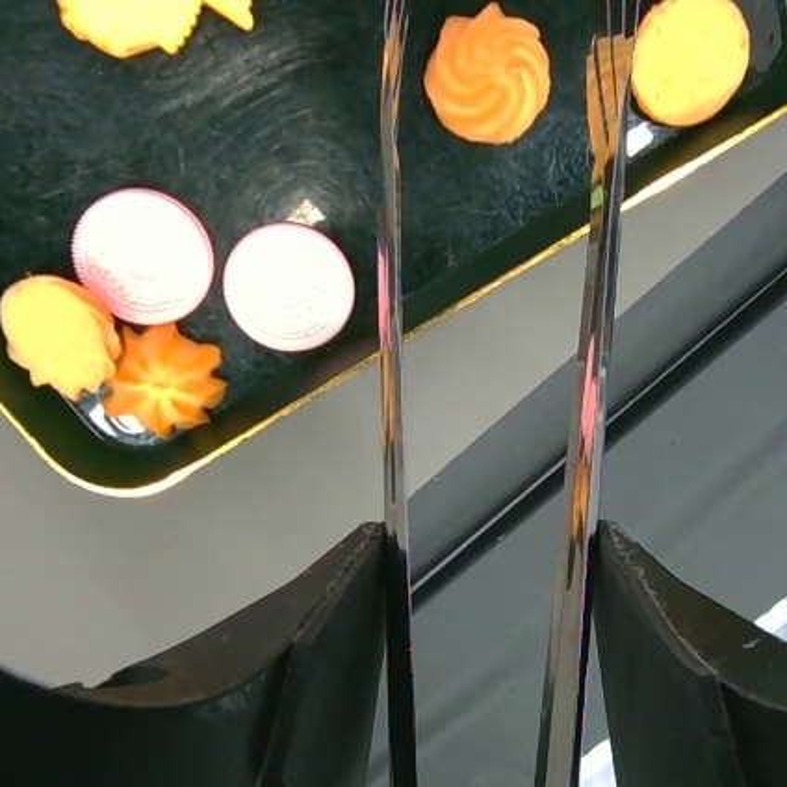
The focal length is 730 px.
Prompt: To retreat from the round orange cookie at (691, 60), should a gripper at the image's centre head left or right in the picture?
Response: left

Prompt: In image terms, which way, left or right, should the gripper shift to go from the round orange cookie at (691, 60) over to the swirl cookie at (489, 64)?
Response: left

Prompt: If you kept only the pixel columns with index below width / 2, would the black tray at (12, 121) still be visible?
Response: yes

